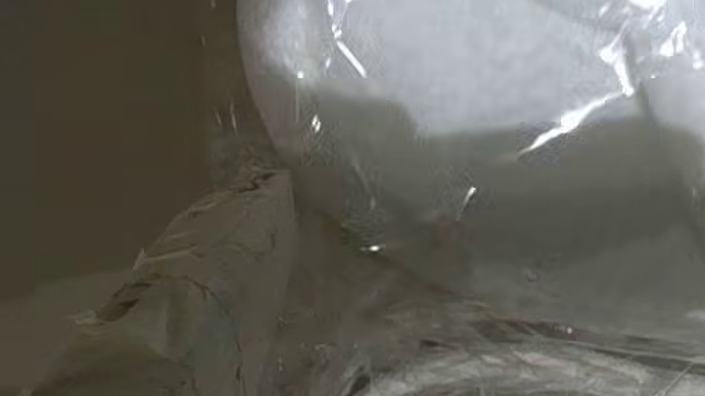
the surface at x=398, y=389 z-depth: 16.4 centimeters
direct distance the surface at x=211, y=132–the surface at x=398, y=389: 5.6 centimeters
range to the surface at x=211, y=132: 16.1 centimeters
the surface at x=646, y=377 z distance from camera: 16.2 centimeters
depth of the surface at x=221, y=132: 16.2 centimeters
